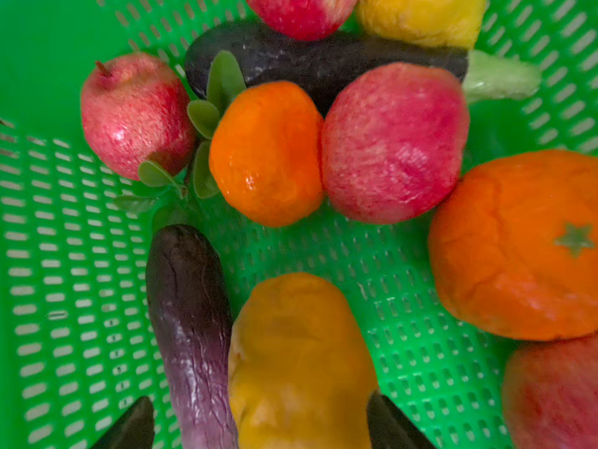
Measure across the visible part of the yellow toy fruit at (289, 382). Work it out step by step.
Real size ≈ 5.4 cm
Edges: (229, 378), (375, 390)
Size in pixels = √((375 − 229)² + (390 − 378)²) = 146 px
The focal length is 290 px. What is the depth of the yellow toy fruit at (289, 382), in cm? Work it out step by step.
Distance = focal length × real size ÷ size in pixels = 290 × 5.4 ÷ 146 = 10.7 cm
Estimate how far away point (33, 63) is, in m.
0.137
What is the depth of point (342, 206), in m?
0.125
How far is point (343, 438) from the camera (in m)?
0.093
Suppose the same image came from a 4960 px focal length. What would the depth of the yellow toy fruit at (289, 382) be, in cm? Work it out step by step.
Distance = focal length × real size ÷ size in pixels = 4960 × 5.4 ÷ 146 = 183.5 cm
